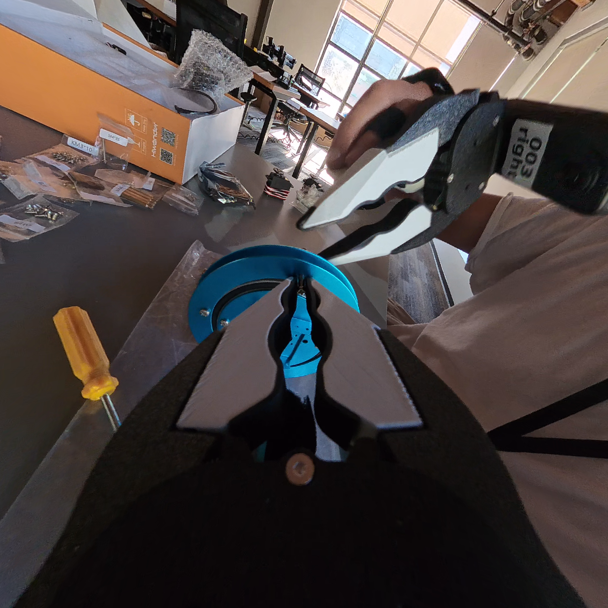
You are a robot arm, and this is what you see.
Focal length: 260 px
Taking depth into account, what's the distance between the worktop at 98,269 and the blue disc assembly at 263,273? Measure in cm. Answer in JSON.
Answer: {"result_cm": 16.7}
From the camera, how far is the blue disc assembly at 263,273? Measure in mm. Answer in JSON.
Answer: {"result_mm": 151}
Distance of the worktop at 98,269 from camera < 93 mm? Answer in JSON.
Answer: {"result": false}
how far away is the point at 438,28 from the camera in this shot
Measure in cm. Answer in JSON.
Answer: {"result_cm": 437.3}
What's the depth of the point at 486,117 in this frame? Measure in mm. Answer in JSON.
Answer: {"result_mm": 163}
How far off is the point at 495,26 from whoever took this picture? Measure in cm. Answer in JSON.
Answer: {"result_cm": 397.5}
